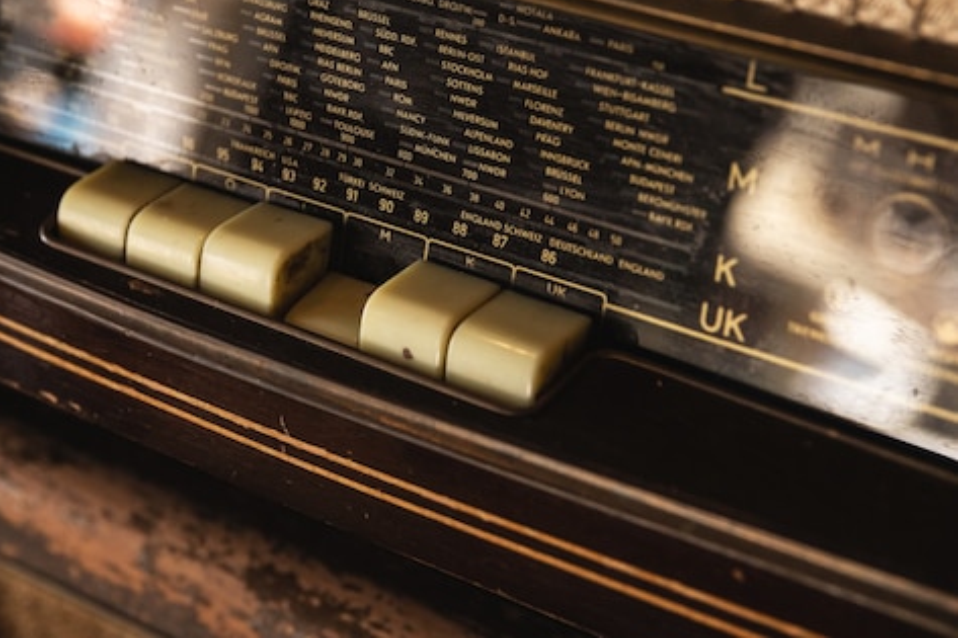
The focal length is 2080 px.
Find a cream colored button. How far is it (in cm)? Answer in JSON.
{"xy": [511, 349], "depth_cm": 37.1}
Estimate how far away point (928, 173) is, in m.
0.348
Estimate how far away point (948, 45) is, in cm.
33.9
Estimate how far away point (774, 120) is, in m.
0.360
